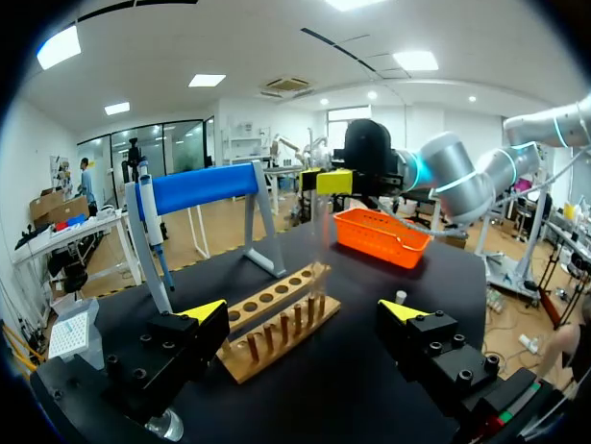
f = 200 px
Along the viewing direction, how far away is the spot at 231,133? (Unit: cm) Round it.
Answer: 446 cm
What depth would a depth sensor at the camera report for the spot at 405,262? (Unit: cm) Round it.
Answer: 49 cm
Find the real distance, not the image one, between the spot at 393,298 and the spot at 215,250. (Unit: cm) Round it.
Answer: 222 cm
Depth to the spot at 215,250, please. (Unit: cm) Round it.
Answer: 228 cm
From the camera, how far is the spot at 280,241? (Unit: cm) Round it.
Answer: 67 cm
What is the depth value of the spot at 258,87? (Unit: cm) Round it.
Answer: 375 cm
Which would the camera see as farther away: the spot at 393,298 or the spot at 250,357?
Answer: the spot at 393,298
